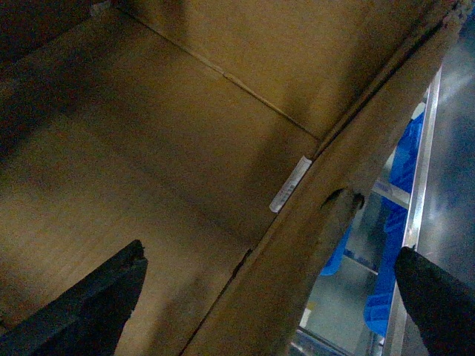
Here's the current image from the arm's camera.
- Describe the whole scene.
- The camera looks down into a brown cardboard box that fills most of the view, with a small pale strip on its inside wall and a torn-looking hole in a flap. Two dark gripper fingers reach in from the lower left and lower right. Beyond the box on the right are bright blue items and a grey metal surface.
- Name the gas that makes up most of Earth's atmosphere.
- Nitrogen
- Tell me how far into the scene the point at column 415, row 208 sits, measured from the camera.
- That's 398 millimeters.
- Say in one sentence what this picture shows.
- A close view into an open brown cardboard box, with dark gripper fingers at the lower edges and some blue items beside a metal surface on the right.
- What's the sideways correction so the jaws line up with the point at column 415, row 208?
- Close to 220 millimeters to the right.
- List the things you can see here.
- A cardboard box, a small pale strip on its inner wall, two dark gripper fingers, blue plastic-looking items and a grey metal surface.
